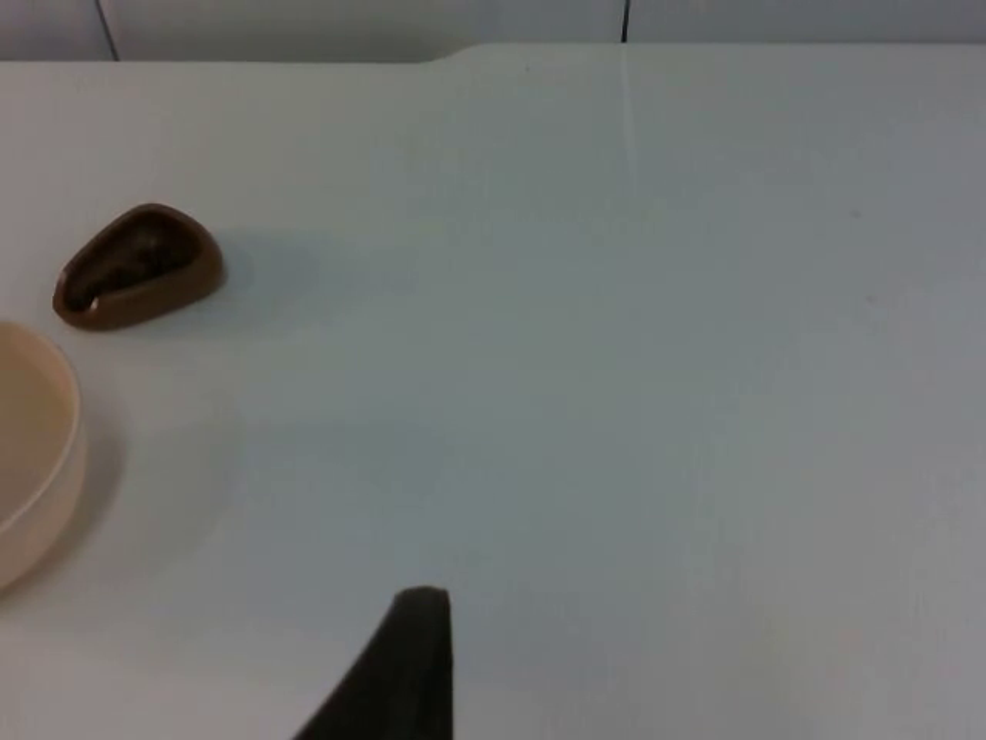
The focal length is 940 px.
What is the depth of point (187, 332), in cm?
52.9
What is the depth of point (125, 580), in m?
0.427
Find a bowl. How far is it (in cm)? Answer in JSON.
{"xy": [42, 438], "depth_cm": 47.1}
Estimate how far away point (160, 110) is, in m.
0.673
